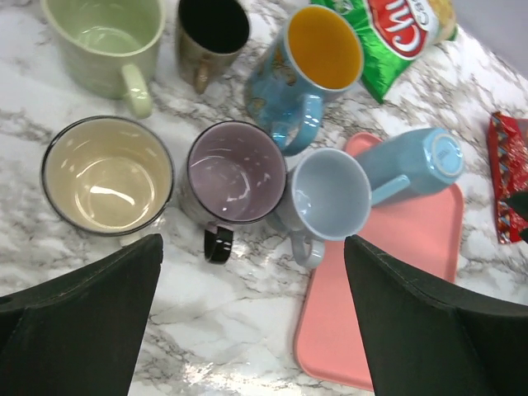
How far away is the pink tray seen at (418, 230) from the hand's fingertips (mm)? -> About 374mm from the pink tray seen at (418, 230).
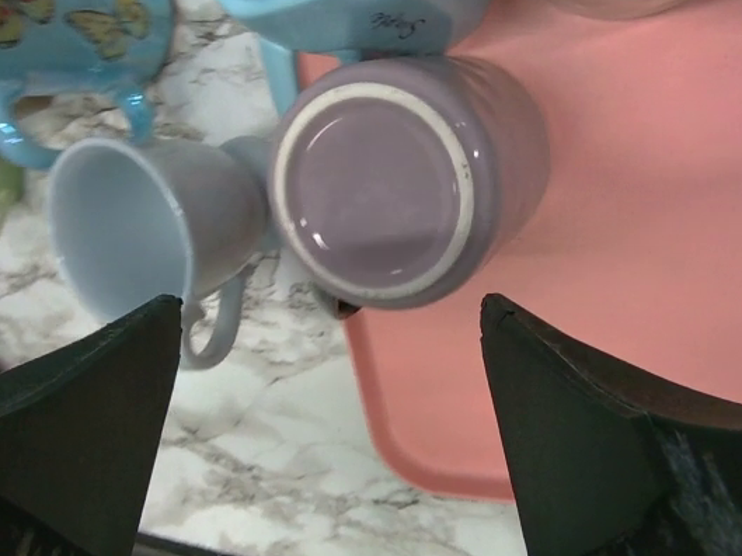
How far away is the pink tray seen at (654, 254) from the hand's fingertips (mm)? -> About 147mm from the pink tray seen at (654, 254).
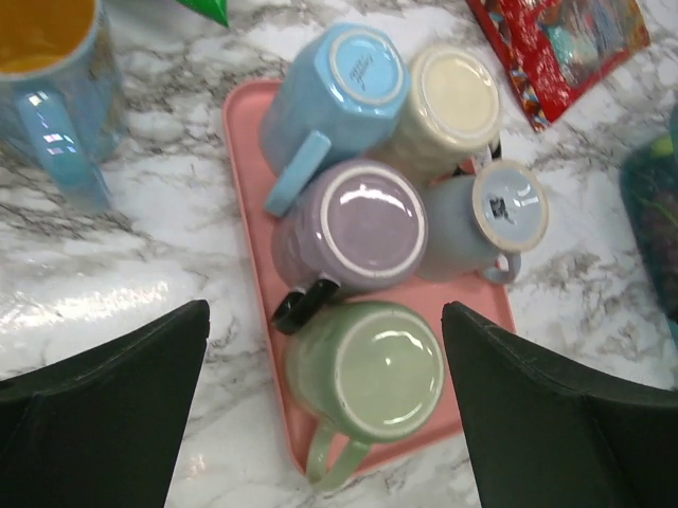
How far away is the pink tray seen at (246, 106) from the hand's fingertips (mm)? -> About 231mm from the pink tray seen at (246, 106).
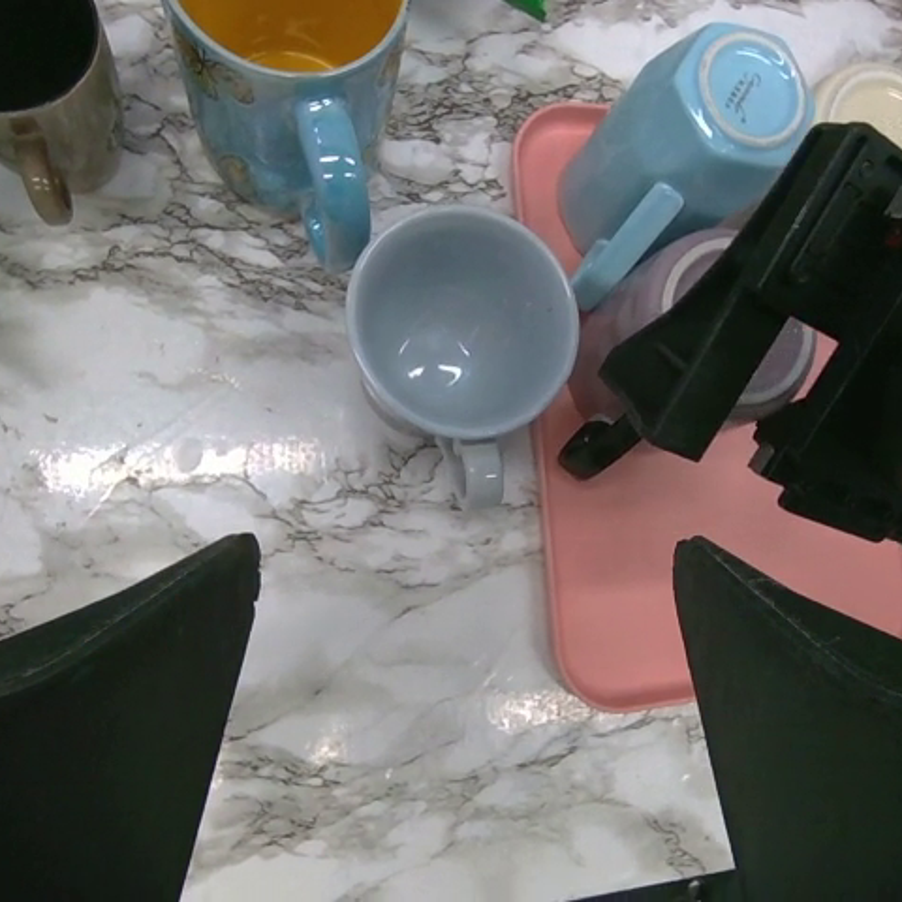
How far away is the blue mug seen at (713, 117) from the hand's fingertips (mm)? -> About 217mm from the blue mug seen at (713, 117).
